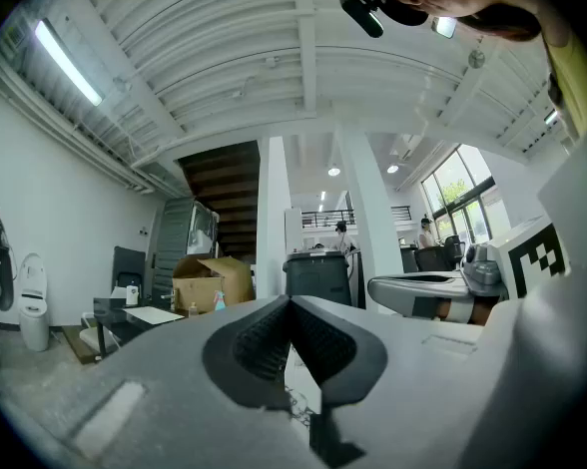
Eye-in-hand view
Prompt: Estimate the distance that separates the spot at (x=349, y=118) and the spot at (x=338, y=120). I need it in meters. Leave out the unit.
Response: 0.13

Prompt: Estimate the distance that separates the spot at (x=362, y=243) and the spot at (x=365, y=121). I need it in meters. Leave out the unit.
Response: 1.26

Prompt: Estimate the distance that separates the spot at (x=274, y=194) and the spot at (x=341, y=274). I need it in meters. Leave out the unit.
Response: 1.12

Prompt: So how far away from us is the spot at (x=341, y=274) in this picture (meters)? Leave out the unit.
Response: 1.25

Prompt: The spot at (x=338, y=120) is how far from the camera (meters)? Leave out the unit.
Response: 1.26

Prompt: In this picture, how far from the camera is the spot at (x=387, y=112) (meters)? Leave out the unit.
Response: 1.25

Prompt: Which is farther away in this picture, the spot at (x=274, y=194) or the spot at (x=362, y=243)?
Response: spot at (x=274, y=194)

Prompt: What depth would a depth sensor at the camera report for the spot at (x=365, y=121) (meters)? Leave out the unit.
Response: 1.24

